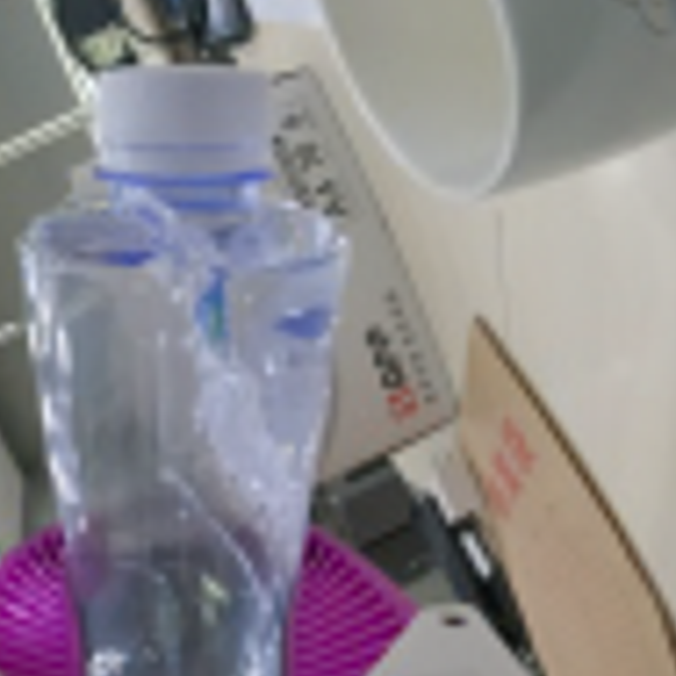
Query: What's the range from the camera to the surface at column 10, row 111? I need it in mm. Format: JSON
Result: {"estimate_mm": 4285}
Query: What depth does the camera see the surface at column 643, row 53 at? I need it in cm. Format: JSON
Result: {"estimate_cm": 9.6}
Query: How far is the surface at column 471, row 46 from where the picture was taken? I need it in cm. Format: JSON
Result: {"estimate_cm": 15.2}
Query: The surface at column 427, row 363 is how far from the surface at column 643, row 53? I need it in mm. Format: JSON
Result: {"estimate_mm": 428}
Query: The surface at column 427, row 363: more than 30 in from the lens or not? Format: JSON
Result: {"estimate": false}
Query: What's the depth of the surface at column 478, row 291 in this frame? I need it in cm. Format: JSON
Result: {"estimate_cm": 39.3}
